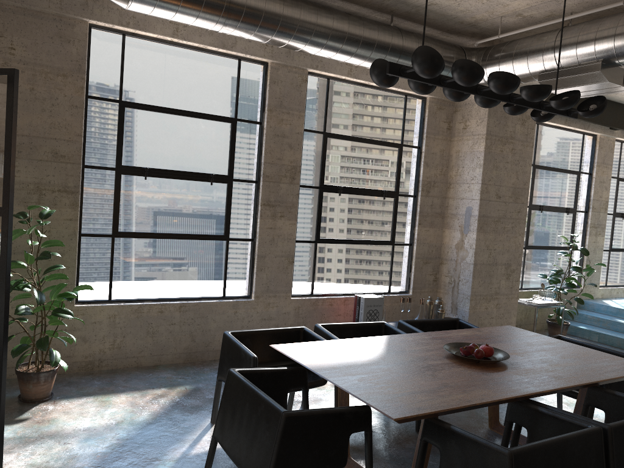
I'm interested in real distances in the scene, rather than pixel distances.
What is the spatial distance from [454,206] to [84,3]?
477 centimetres

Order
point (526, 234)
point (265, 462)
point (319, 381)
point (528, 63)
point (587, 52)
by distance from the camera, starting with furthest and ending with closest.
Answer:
point (526, 234)
point (528, 63)
point (587, 52)
point (319, 381)
point (265, 462)

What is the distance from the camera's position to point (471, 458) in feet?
8.10

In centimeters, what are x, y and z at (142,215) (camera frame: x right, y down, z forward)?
(-163, -18, 521)

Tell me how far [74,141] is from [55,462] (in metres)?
2.70

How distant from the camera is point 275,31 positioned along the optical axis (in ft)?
16.2

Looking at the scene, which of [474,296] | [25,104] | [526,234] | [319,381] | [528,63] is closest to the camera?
[319,381]

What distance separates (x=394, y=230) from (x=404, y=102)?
5.22ft

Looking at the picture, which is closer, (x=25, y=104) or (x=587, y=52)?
(x=25, y=104)

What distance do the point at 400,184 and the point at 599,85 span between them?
2442 millimetres

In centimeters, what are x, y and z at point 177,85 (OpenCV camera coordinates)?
(-131, -144, 526)

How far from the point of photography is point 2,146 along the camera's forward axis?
2.88 m

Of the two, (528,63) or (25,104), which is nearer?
(25,104)

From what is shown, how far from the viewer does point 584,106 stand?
391 centimetres

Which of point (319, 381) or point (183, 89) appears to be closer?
point (319, 381)

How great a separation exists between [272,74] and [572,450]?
176 inches

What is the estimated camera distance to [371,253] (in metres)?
6.68

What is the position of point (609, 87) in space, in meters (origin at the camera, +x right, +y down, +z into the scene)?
(2.89, -1.42, 5.25)

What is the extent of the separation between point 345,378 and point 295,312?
10.2 feet

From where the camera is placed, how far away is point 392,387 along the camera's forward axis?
9.64 ft

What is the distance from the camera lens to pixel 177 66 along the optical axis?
207 inches

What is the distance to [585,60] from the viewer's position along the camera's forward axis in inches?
200

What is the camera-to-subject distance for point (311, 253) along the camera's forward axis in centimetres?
623
